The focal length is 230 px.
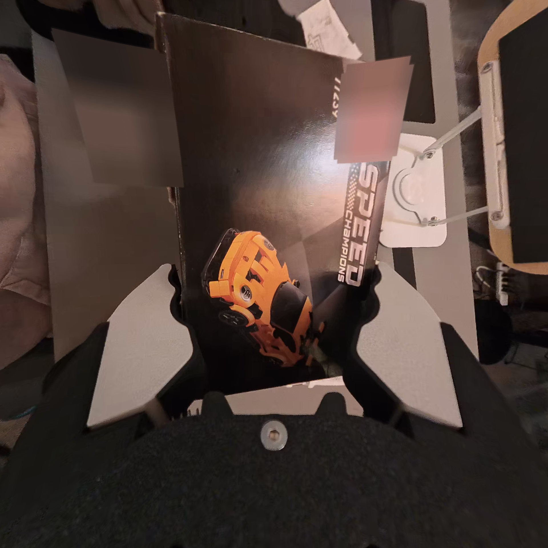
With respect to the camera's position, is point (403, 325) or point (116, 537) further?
point (403, 325)

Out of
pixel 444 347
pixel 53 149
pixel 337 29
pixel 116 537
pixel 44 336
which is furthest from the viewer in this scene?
pixel 337 29

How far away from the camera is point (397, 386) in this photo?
0.063m

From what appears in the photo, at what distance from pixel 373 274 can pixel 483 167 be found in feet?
6.475

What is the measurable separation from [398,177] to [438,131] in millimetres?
157

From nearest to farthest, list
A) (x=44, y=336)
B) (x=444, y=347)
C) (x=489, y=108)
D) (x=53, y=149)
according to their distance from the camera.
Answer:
(x=444, y=347), (x=489, y=108), (x=53, y=149), (x=44, y=336)

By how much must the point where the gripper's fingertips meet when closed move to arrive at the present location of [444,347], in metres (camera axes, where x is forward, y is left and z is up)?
(-0.071, -0.054, -0.032)

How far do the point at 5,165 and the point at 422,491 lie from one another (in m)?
0.419

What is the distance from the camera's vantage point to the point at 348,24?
0.437m

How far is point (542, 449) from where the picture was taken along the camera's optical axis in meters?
1.501

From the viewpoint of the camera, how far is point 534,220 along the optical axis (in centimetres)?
27.4

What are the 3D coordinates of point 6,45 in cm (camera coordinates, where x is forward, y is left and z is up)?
(34.4, 40.1, 34.2)

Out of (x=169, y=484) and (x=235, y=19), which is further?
(x=235, y=19)

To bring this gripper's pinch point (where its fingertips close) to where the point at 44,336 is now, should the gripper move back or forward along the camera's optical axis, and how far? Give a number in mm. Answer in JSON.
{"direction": "forward", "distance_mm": 197}

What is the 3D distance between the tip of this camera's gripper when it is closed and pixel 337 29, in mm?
525

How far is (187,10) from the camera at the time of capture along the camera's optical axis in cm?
14.8

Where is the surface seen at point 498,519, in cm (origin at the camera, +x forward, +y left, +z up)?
(4.1, -4.1, -4.4)

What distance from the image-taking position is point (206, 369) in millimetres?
98

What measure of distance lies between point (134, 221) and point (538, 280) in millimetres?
2293

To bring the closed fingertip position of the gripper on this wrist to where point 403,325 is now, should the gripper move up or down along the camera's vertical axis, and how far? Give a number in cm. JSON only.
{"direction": "down", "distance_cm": 2.7}

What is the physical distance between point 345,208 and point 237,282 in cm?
5.7

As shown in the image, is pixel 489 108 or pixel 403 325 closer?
pixel 403 325

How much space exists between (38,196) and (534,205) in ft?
2.095

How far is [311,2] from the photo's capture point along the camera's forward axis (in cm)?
42.0

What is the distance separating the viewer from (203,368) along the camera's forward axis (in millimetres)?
75

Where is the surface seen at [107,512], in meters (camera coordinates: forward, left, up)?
(0.040, 0.029, -0.041)

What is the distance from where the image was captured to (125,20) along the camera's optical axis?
25.3cm
